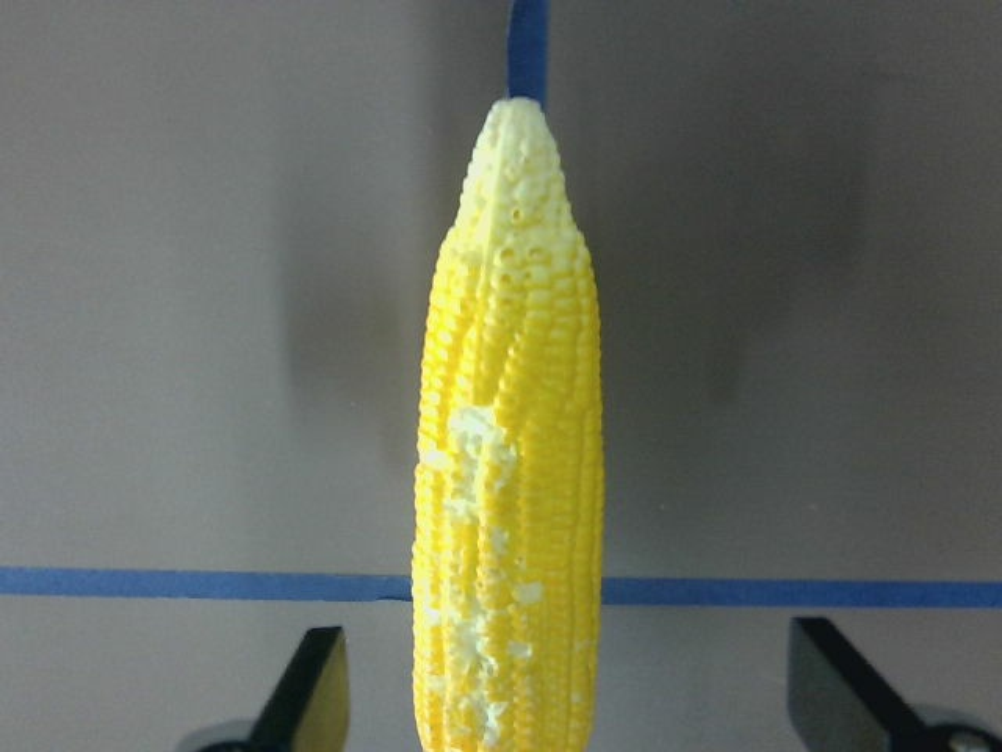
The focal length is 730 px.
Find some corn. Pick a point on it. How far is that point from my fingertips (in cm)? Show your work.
Where the fingertips would meet: at (561, 639), depth ≈ 16.0 cm
Corn: at (509, 484), depth ≈ 17.0 cm
Ahead = object depth - fingertip depth = 17.0 - 16.0 = 1.0 cm
Right of the fingertips ≈ -1.1 cm
Down from the fingertips ≈ -3.3 cm
Total distance = sqrt(ahead^2 + right^2 + down^2) = sqrt(1.0^2 + (-1.1)^2 + (-3.3)^2) = 3.6 cm
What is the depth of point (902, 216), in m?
0.198
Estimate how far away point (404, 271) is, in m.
0.202
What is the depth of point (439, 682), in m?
0.190
